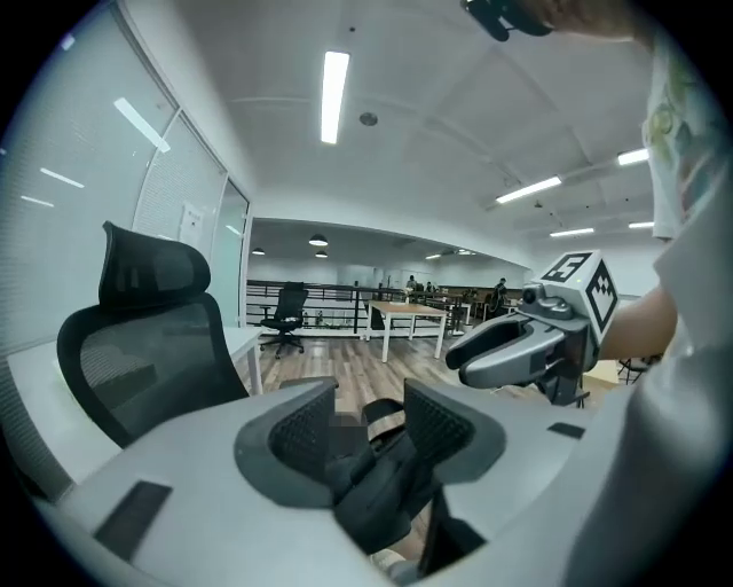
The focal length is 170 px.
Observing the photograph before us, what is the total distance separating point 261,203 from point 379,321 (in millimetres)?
3244

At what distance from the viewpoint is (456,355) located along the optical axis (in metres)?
0.182

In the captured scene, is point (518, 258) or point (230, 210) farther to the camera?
point (518, 258)

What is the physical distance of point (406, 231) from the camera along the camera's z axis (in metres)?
3.212

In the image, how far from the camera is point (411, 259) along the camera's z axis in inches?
194.78

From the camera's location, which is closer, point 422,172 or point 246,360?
point 246,360

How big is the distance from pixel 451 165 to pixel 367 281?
3.409 metres

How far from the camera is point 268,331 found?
2838 millimetres

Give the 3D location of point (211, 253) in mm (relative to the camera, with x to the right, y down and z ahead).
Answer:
(-1807, -472, 1587)

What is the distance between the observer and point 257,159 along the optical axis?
2181 mm

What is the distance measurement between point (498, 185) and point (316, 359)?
4835mm

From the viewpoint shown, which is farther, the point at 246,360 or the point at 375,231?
the point at 375,231

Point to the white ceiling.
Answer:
[435, 104]

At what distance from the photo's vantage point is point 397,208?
10.169 feet

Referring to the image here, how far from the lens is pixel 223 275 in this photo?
6.531ft

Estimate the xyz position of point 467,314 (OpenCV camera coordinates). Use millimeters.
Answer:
(2952, 593, 4565)

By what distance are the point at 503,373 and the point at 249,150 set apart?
3.391 m

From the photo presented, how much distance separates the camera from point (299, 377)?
1.716 m
